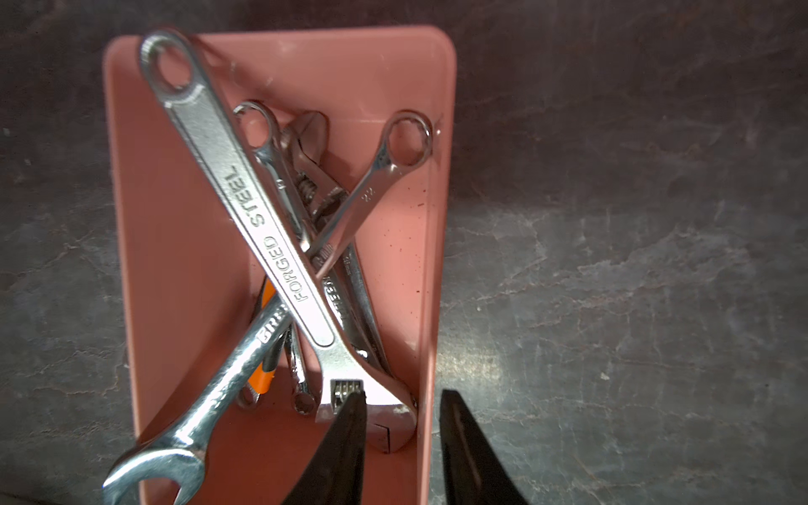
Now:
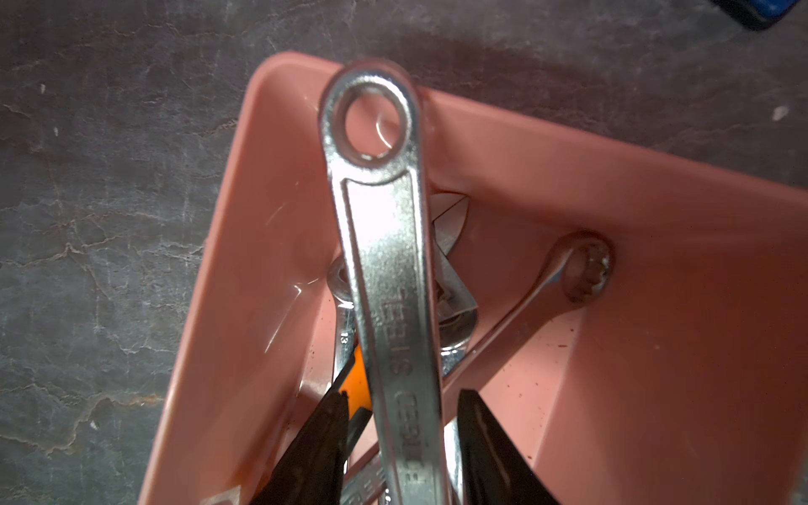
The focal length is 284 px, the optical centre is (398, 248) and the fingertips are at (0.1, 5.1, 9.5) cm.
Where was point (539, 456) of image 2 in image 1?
[423, 288]
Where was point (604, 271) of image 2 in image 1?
[426, 137]
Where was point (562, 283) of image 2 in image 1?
[392, 153]
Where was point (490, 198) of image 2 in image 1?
[329, 107]
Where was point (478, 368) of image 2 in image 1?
[343, 227]
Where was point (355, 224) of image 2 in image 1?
[188, 132]
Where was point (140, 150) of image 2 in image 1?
[91, 156]
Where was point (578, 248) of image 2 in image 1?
[394, 124]
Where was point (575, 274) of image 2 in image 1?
[402, 145]
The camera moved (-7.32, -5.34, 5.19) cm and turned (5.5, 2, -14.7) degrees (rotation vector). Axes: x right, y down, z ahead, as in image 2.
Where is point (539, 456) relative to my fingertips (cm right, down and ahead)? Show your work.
Match in image 1: (423, 288)
Lens distortion: small
Corrected for the turn = (423, 288) rotated by (-5.5, -2, 14.7) degrees = (399, 320)
Shift in x = 399 - 539 = -140 px
Pixels from centre = 399 - 398 = 1 px
Depth = (focal length * move right - pixels from centre * move ahead) / shift = (284 * (-7.32) - 1 * 5.19) / (-140) = (-2078.88 - 5.19) / (-140) = -2084.07 / (-140) = 14.9 cm
Right of the camera ~ 7.4 cm
Down from the camera ~ 10.2 cm
Offset = (right, down, depth) - fingertips = (7.4, 10.2, 14.9) - (0.1, 5.1, 9.5) = (7.3, 5.1, 5.4) cm
Would the fingertips close on that exact spot? no
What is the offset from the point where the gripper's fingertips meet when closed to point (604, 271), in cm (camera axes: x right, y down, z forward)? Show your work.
Match in image 1: (426, 137)
Lens distortion: small
Corrected for the turn = (426, 137) rotated by (-5.5, -2, 14.7) degrees = (438, 176)
Shift in x = 438 - 604 = -166 px
Pixels from centre = 438 - 398 = 40 px
Depth = (focal length * move right - pixels from centre * move ahead) / shift = (284 * (-7.32) - 40 * 5.19) / (-166) = (-2078.88 - 207.6) / (-166) = -2286.48 / (-166) = 13.8 cm
Right of the camera = (x - centre x) * depth / focal length = (604 - 398) * 13.8 / 284 = 10.0 cm
Down from the camera = (y - centre y) * depth / focal length = (271 - 248) * 13.8 / 284 = 1.1 cm
Offset = (right, down, depth) - fingertips = (10.0, 1.1, 13.8) - (0.1, 5.1, 9.5) = (9.9, -4.0, 4.3) cm
Would the fingertips close on that exact spot? no
